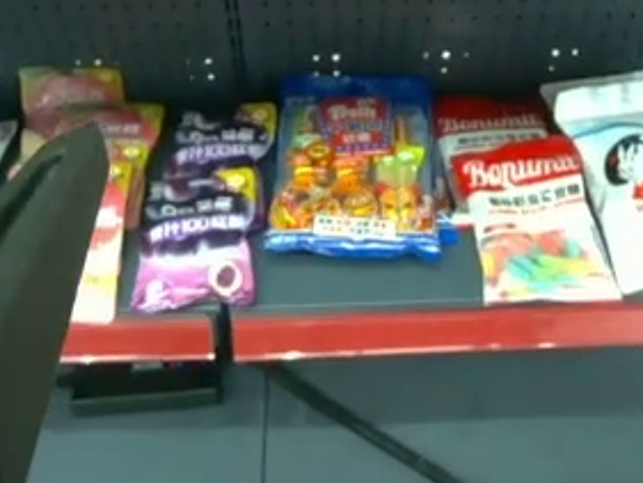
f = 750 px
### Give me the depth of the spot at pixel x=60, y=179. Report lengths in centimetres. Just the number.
11.1

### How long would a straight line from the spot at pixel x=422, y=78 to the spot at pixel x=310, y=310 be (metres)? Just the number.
0.309

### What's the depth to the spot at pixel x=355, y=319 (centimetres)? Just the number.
65.3

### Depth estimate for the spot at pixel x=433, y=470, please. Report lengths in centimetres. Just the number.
95.1

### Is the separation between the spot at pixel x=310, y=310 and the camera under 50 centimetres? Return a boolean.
False

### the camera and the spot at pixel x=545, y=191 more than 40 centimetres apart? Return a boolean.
True

